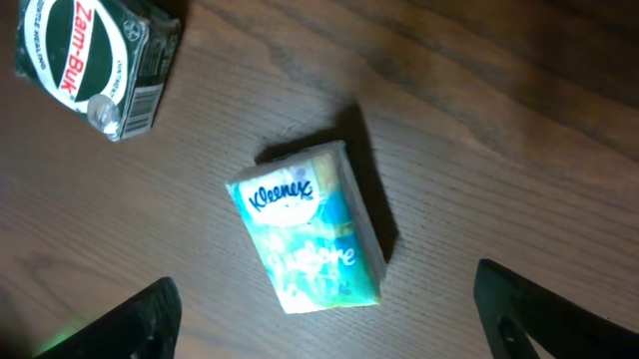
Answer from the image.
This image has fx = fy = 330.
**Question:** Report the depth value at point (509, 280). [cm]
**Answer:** 7.9

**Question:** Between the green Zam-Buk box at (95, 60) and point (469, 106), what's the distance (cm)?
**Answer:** 16.2

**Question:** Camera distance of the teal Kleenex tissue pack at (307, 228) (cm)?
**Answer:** 13.5

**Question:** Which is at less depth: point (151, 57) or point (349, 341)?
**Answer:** point (151, 57)

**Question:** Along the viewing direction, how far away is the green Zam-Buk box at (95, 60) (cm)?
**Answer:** 14.2

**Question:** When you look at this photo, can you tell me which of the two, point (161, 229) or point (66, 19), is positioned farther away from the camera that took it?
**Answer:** point (161, 229)

